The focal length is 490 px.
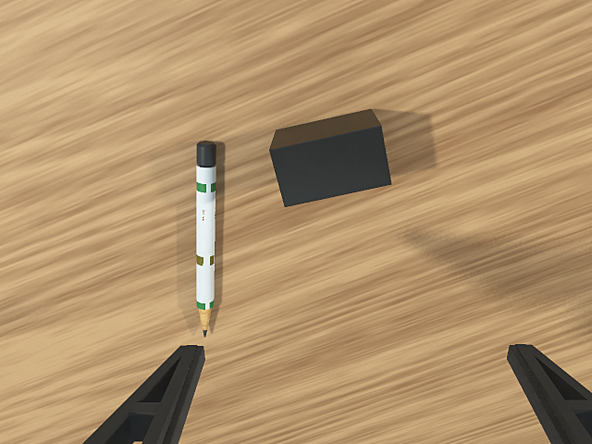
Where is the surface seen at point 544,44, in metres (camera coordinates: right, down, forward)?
(0.103, -0.073, 0.195)

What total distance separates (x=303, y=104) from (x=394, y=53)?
0.142 feet

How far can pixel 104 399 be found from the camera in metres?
0.275

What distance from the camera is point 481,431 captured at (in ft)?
0.911

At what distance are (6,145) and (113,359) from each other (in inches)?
4.62

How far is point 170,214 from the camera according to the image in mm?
231

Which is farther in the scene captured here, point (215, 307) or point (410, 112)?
point (215, 307)

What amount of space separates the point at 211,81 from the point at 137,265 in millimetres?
96

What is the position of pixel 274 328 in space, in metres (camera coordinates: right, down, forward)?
(-0.011, 0.055, 0.254)

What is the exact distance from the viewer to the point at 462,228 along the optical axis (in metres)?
0.228

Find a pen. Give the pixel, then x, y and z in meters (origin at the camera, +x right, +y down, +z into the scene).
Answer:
(205,228), at (-0.040, 0.003, 0.224)

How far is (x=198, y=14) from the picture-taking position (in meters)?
0.196

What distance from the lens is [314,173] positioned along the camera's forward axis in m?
0.184

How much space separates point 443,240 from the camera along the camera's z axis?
0.757 feet

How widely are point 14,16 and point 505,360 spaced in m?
0.278

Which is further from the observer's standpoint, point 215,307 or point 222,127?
point 215,307

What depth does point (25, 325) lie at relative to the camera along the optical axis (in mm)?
257

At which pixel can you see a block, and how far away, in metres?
[329,157], 0.181 metres
